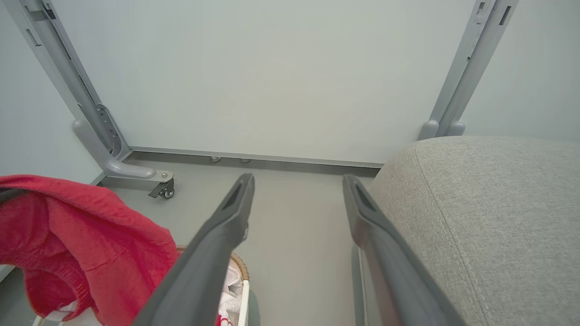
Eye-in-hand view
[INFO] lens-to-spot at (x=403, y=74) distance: 50.7 centimeters
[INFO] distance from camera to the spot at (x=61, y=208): 20.6 centimeters
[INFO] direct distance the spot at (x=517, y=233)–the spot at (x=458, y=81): 44.5 centimeters
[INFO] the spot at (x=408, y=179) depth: 30.1 centimeters
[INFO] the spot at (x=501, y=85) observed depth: 49.1 centimeters
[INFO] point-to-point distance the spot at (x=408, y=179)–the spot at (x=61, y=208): 39.8 centimeters
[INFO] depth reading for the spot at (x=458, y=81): 50.6 centimeters
